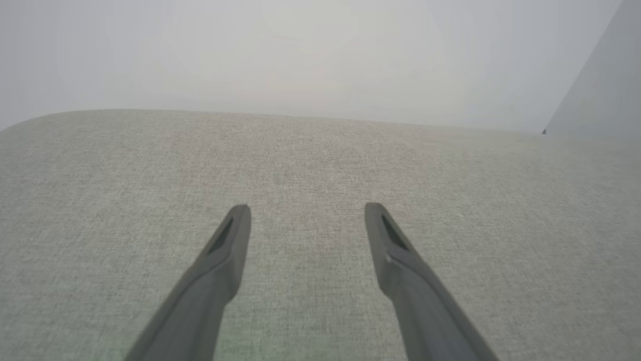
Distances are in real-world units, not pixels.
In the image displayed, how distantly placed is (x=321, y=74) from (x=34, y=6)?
1.517ft

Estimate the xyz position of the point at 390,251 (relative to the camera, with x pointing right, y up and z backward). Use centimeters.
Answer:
(1.9, -2.0, -8.0)

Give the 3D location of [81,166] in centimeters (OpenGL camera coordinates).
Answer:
(-19.7, 1.2, -22.9)

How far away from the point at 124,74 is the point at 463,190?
557 millimetres

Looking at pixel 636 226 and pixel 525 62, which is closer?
pixel 636 226

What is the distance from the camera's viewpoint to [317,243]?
182 millimetres

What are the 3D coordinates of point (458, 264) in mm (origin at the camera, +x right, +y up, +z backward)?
(85, -52, -179)

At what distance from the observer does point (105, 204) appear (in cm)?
19.6

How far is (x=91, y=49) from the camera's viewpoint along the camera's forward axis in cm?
46.0

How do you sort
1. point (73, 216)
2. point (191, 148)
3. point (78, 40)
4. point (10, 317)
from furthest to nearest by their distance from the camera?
point (78, 40) → point (191, 148) → point (73, 216) → point (10, 317)

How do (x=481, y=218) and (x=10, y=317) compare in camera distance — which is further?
(x=481, y=218)

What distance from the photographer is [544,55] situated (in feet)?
1.724

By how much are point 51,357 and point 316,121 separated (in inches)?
11.50

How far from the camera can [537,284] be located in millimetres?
173

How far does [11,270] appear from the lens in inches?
5.97

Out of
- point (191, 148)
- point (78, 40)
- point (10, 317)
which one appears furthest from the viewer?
point (78, 40)

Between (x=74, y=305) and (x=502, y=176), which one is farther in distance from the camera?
(x=502, y=176)

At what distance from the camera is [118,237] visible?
0.174 metres

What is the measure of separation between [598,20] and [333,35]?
1.528 feet

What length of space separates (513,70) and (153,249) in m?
0.639

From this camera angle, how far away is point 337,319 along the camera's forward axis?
0.479 ft

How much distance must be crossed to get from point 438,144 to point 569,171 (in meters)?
0.127

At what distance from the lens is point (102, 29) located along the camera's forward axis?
1.455ft
